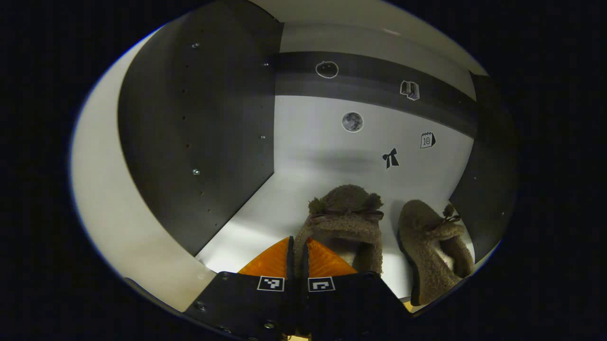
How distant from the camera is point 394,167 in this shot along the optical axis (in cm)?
31.6

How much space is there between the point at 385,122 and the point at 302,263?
1.046 feet

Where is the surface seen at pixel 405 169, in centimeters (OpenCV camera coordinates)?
(25.3, -0.9, 31.1)

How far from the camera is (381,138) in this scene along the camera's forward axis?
11.49 inches

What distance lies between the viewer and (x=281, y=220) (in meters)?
0.240

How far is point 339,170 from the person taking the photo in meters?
0.348

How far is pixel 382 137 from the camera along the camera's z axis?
0.290 m

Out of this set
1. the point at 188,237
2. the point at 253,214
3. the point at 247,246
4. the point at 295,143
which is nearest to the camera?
the point at 188,237

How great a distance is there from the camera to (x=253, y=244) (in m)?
0.190

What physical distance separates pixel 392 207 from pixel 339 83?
1.018 feet

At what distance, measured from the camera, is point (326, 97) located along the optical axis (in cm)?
27.2

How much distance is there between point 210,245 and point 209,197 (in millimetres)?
84

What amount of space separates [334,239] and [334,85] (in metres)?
0.304

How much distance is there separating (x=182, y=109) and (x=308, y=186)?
292mm

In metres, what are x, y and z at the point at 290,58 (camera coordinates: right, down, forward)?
(-0.025, -0.275, 0.233)

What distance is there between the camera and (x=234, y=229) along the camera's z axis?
209 millimetres

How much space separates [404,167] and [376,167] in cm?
7.6

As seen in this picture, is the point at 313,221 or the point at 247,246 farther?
the point at 247,246

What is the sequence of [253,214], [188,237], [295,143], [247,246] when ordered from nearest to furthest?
[188,237], [247,246], [253,214], [295,143]

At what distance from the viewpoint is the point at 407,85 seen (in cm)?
21.0

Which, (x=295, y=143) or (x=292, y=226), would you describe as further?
(x=295, y=143)

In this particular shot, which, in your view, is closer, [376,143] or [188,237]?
[188,237]

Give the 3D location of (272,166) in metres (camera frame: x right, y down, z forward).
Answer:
(-0.073, -0.017, 0.370)
